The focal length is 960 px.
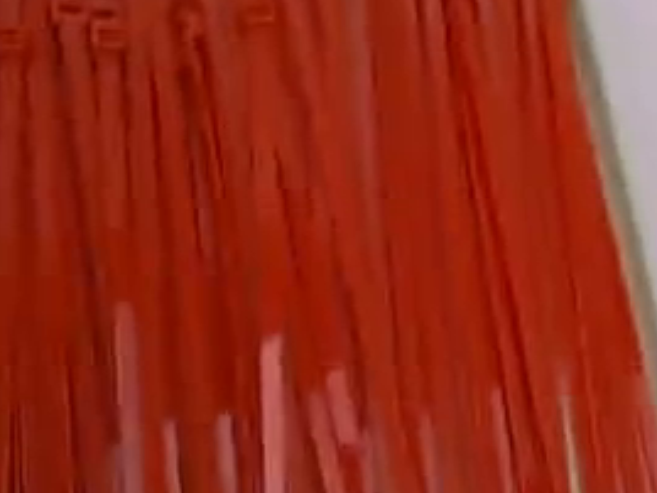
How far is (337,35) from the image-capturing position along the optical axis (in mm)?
292

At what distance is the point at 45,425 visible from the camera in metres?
0.254

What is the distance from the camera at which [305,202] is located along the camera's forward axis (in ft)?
0.902

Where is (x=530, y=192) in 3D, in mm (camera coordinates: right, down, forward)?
(61, -16, 283)

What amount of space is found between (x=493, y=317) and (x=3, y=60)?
15.1 centimetres

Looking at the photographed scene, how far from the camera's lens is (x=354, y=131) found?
286 mm

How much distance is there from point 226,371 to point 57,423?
0.044m

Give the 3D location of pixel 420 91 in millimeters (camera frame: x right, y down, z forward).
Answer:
(28, -46, 289)

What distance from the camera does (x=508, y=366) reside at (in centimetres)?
26.8

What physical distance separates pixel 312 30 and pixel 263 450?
0.123 meters

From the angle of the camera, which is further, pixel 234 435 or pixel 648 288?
pixel 648 288

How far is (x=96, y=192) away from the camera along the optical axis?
0.271 metres

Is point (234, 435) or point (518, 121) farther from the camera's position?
point (518, 121)

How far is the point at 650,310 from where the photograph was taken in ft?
0.918

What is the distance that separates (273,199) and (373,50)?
0.187ft

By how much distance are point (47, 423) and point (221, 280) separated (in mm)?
57

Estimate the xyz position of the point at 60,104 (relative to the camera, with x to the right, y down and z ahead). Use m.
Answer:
(-0.072, -0.038, 0.278)

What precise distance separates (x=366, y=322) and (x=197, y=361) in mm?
46

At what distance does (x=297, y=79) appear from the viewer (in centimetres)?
28.7

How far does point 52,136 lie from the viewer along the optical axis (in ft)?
0.896

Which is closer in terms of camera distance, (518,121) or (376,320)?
(376,320)
